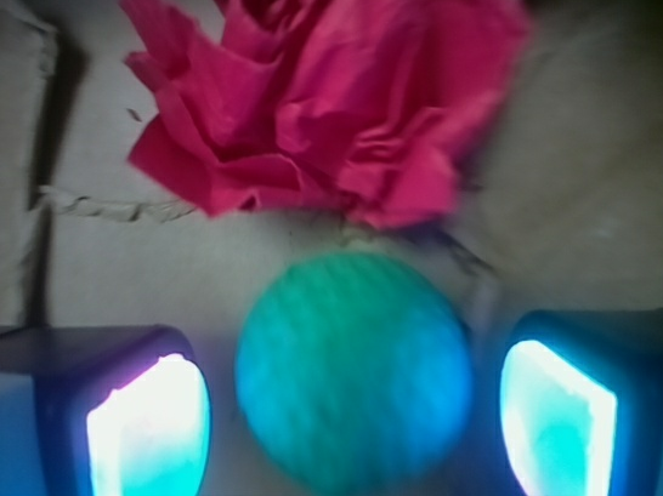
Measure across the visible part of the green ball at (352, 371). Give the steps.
True span ≈ 3.7 cm
Endpoints: (244, 414), (463, 327)
Span in pixels = √((463 − 244)² + (414 − 327)²) = 236 px
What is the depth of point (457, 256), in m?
0.082
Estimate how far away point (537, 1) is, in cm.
8.0
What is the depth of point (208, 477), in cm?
8.9
